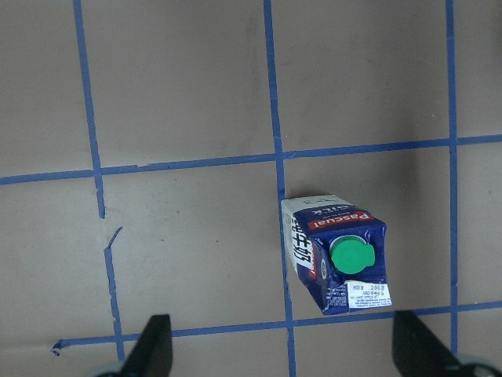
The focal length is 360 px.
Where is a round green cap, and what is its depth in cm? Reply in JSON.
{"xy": [353, 254], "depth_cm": 30.9}
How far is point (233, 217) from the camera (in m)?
0.50
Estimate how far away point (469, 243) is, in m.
0.52
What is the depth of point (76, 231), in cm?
50.1
